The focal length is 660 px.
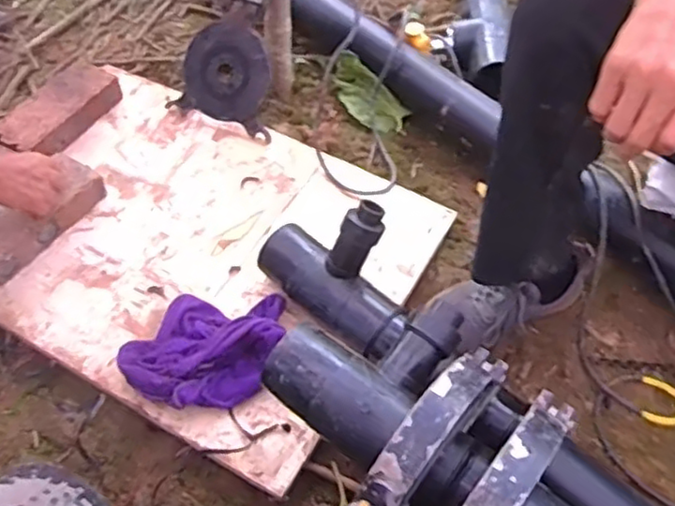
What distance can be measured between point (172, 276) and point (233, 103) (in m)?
0.360

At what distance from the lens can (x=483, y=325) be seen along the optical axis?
95.2cm

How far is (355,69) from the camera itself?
1.263m

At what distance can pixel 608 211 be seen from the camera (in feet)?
3.406

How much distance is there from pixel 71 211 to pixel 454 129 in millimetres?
662

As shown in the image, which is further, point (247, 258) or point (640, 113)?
point (247, 258)

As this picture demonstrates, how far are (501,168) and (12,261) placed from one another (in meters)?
0.733

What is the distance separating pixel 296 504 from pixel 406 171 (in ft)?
1.968

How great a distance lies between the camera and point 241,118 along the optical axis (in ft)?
4.014

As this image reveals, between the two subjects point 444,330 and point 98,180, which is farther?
point 98,180

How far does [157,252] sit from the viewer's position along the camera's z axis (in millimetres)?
1056

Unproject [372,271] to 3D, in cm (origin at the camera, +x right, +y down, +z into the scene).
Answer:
(5.4, 2.9, 104.8)

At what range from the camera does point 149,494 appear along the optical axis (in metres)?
0.859

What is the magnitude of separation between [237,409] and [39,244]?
43.1 cm

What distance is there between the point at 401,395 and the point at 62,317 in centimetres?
57.3

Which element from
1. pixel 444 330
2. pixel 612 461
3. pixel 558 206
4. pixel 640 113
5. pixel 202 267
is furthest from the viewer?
pixel 202 267

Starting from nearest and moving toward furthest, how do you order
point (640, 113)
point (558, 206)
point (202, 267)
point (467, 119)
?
point (640, 113), point (558, 206), point (202, 267), point (467, 119)

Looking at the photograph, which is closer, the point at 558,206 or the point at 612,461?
the point at 558,206

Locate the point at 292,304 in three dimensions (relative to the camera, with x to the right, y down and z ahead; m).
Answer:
(-0.066, 0.075, 0.969)

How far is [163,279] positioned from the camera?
1025mm

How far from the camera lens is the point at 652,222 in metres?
1.076

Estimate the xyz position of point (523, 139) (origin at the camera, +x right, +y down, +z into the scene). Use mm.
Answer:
(213, -131, 781)

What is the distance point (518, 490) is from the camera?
0.546 metres
